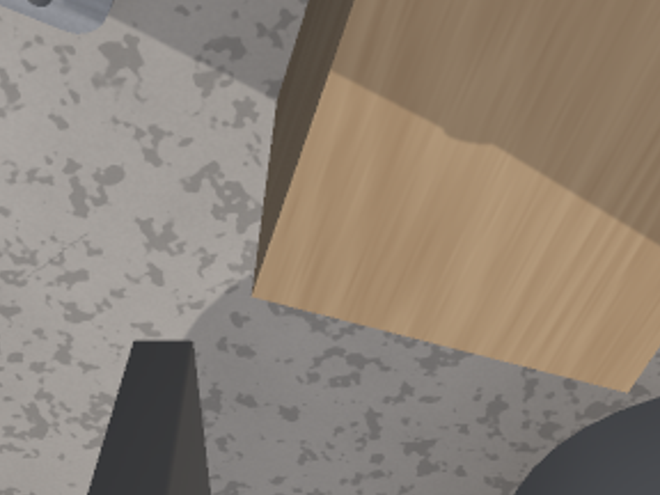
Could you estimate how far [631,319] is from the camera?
0.12 metres

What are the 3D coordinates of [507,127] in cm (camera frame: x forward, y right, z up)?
(10.5, 1.8, 1.2)

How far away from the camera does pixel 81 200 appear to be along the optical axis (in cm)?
17.1

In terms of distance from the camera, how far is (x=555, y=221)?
0.11 meters

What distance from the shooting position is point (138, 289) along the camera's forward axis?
182 millimetres

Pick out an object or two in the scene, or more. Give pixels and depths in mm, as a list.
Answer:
- cube (532, 99): 103 mm

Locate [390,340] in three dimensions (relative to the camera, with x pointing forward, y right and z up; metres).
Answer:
(0.188, 0.011, -0.017)

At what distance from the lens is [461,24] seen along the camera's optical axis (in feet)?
0.32

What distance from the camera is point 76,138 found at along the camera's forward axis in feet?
0.54

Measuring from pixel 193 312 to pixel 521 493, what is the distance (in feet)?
0.26

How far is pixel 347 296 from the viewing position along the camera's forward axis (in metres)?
0.12

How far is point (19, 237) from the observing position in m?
0.17
